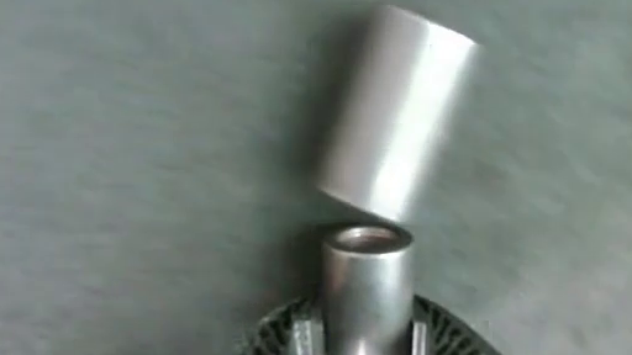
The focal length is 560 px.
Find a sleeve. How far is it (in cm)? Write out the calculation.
Pixel: (367, 290)
Edges: (322, 319), (411, 319)
Span in pixels = 411 − 322 = 89 px
Real span ≈ 1.9 cm
Depth = focal length × real span / span in pixels = 560 × 1.9 / 89 = 12.0 cm
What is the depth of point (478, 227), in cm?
13.5
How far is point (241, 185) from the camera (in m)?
0.12
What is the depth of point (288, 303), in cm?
13.0
